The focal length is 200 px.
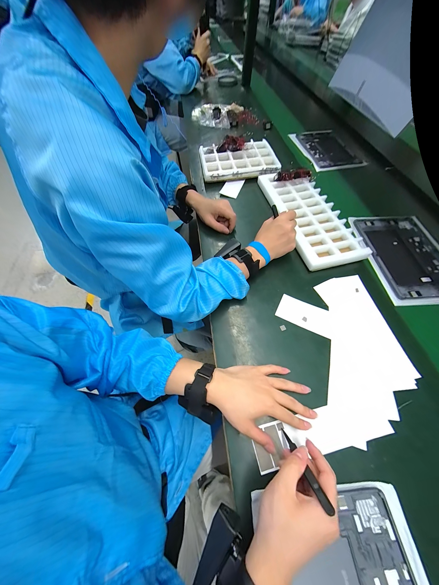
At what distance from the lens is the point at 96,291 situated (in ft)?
1.649

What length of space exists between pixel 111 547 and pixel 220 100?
63.37 inches

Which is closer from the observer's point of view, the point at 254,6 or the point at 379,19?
the point at 379,19

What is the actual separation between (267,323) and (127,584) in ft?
1.219

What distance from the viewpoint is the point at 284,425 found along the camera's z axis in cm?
31.6

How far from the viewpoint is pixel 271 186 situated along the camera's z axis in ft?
1.971

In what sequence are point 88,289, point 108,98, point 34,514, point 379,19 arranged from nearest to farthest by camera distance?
point 34,514, point 108,98, point 88,289, point 379,19

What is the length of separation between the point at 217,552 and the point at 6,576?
0.687 feet

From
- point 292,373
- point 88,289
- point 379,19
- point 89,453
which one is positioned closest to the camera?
point 89,453

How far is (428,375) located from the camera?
342 mm

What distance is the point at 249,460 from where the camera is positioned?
0.295m

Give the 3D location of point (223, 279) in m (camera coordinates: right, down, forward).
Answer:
(0.008, -0.026, 0.395)

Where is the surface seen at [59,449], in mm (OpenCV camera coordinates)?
(-144, 141, 176)

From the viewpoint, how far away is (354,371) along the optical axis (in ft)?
1.162

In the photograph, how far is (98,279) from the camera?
0.458m

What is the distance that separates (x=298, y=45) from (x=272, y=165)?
212.7 centimetres

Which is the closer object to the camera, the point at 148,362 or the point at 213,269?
the point at 148,362

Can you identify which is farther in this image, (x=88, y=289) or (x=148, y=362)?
(x=88, y=289)

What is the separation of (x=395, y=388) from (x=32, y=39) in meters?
0.676

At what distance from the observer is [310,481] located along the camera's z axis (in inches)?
9.19

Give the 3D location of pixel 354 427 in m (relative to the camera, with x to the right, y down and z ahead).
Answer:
(0.215, 0.216, 0.313)

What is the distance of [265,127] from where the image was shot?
834 mm

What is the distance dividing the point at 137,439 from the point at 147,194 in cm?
36.2
